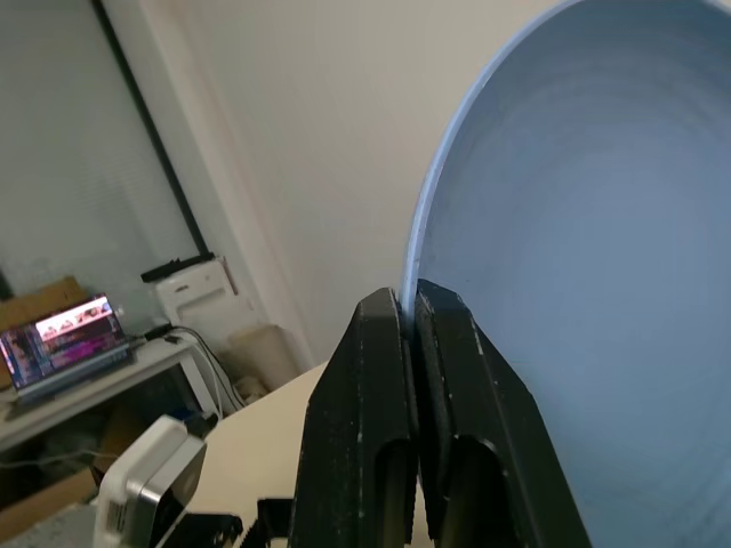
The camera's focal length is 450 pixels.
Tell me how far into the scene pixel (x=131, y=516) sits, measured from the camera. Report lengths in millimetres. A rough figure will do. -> 190 millimetres.
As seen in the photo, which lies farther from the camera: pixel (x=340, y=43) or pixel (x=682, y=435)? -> Pixel (x=340, y=43).
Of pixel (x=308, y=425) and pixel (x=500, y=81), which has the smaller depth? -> Pixel (x=308, y=425).
